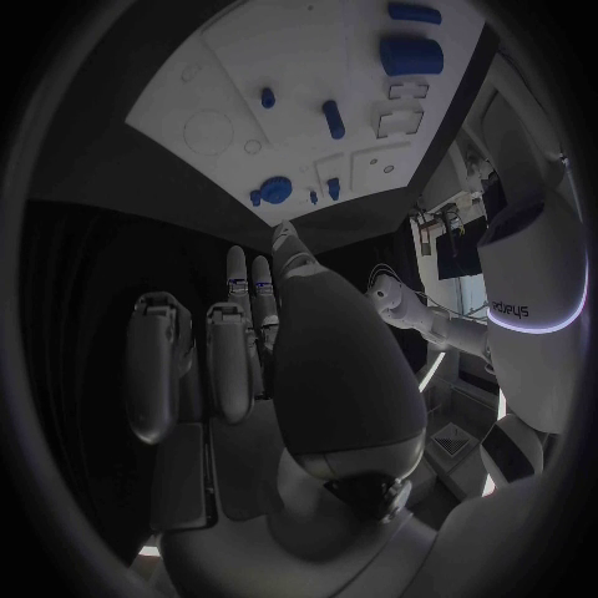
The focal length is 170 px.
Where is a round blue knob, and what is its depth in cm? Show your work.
Pixel: (277, 189)
Endpoints: (276, 177), (276, 203)
Size in the image = 203 − 177 = 26 px
Real size ≈ 4.2 cm
Depth = focal length × real size / size in the image = 170 × 4.2 / 26 = 27.5 cm
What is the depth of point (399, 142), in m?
0.20
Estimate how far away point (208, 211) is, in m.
0.30
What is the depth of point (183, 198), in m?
0.24
